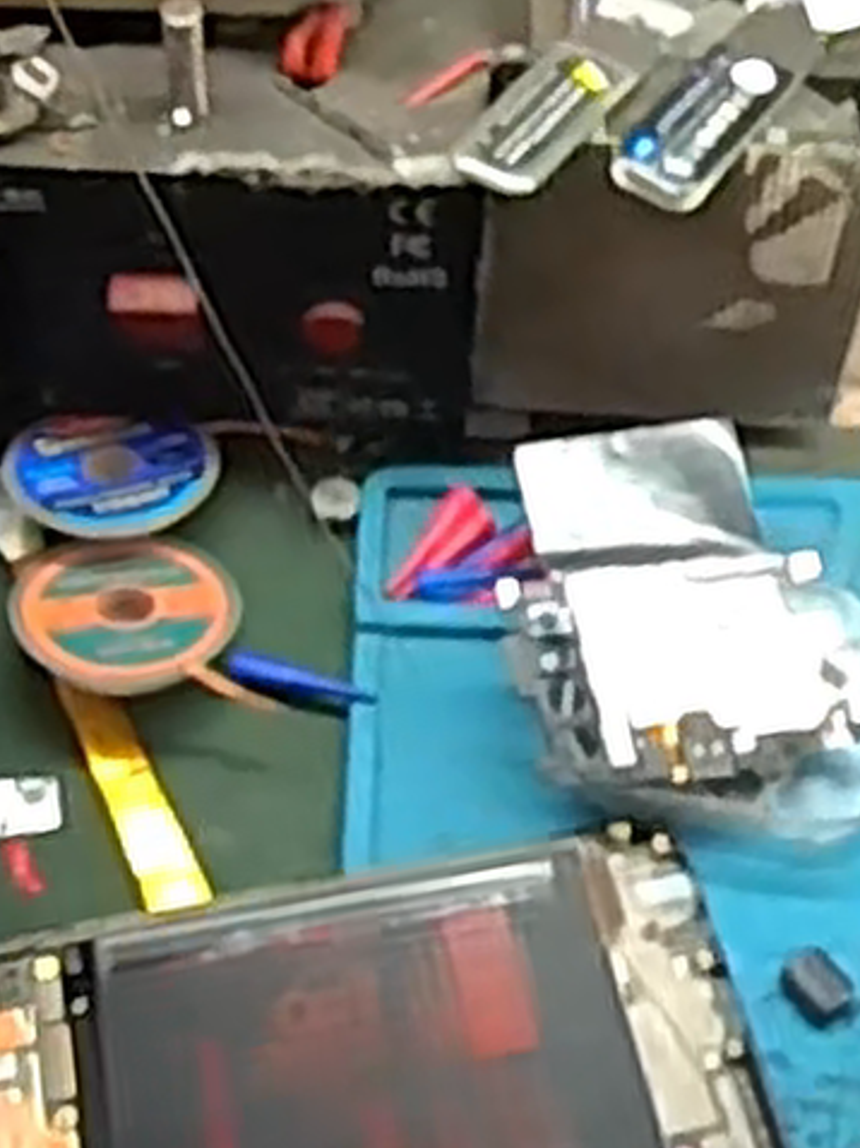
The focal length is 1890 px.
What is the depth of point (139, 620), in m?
0.381
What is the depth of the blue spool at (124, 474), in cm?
41.2
